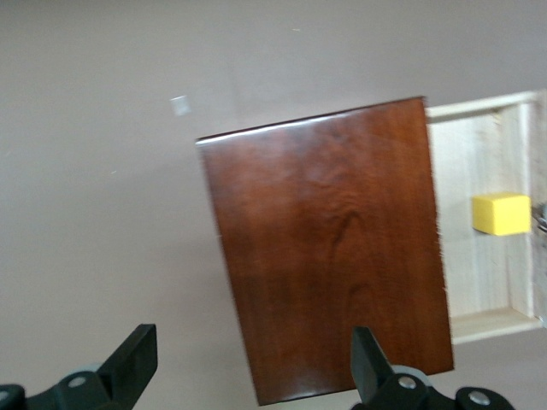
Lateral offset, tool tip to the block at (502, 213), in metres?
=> 0.307m to the right, approximately.
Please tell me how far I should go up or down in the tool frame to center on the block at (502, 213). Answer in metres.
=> It's 0.032m up in the gripper's frame.
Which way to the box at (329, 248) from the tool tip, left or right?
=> Going by the photo, right.
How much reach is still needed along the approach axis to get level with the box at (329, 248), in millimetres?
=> That'd be 223mm.
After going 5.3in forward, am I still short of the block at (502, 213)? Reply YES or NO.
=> YES
